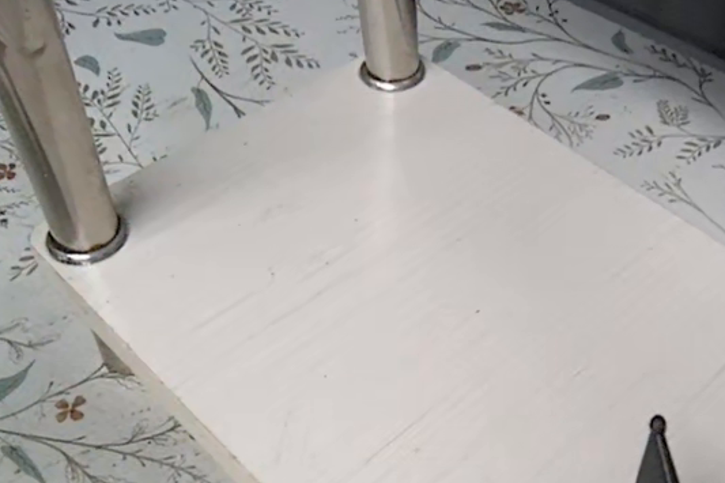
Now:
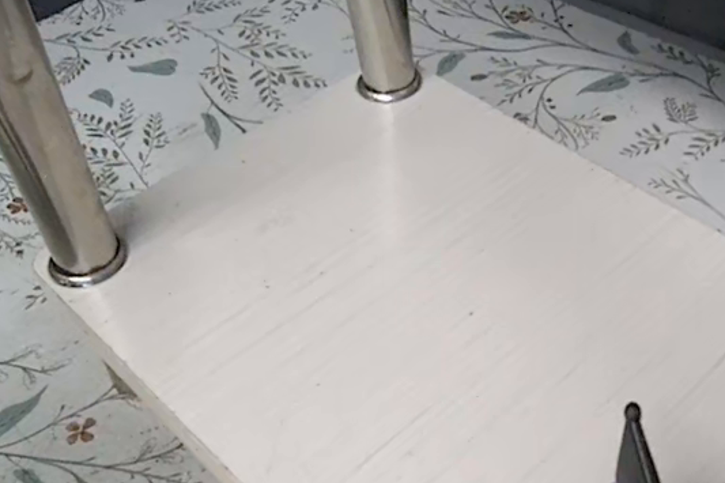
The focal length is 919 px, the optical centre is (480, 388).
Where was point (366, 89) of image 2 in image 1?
[369, 76]
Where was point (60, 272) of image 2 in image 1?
[58, 248]
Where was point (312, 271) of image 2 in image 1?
[317, 260]
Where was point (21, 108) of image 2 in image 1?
[29, 80]
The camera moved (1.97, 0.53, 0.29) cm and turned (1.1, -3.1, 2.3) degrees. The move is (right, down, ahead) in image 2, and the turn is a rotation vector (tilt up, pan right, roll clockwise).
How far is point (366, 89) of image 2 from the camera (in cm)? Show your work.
Match in image 1: (369, 76)
Lens distortion: small, but non-square pixels can throw off triangulation
Estimated depth: about 43.0 cm
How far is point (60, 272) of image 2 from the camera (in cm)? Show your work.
Match in image 1: (58, 248)
Lens distortion: small, but non-square pixels can throw off triangulation
Estimated depth: about 35.8 cm
